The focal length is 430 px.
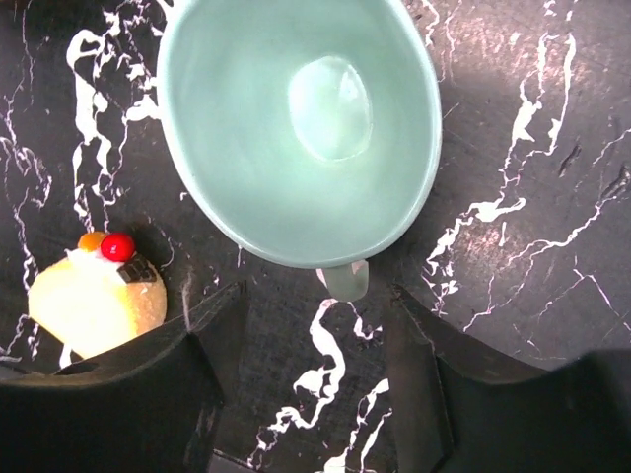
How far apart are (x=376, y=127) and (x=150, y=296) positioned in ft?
0.453

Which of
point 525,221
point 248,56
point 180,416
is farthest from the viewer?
point 525,221

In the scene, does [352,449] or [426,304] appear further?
[352,449]

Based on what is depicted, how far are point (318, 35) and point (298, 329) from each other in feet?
0.461

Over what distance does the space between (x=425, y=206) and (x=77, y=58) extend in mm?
175

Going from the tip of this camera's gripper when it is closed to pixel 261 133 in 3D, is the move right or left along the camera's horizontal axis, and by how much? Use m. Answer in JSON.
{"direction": "left", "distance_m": 0.019}

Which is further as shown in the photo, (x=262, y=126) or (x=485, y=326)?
(x=485, y=326)

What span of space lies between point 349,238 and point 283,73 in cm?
7.0

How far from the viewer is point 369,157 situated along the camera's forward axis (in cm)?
16.6

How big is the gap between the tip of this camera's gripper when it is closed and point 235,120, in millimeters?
66

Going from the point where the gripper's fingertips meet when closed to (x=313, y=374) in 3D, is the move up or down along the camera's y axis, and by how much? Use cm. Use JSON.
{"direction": "down", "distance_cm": 5.6}

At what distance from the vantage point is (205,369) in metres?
0.095

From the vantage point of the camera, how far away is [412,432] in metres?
0.084

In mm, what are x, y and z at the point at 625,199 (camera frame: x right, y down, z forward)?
(127, -15, 168)

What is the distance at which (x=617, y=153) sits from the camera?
0.163m

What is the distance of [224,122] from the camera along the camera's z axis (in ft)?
0.491

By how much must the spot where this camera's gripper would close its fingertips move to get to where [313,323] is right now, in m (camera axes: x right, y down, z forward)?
(0.000, 0.026, 0.071)

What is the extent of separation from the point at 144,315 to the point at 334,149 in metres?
0.125

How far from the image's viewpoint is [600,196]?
0.555 feet

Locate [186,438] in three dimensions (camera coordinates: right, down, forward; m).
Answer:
(-0.025, 0.039, 0.082)

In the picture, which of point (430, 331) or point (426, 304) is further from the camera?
point (426, 304)

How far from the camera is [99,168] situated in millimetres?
221

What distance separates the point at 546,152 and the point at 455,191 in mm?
39

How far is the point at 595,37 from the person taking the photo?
153 millimetres

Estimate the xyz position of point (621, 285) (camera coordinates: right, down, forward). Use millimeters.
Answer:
(133, 21, 178)

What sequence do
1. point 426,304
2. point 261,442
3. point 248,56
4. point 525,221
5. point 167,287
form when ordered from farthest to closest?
point 261,442, point 167,287, point 426,304, point 525,221, point 248,56

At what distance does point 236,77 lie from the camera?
149mm
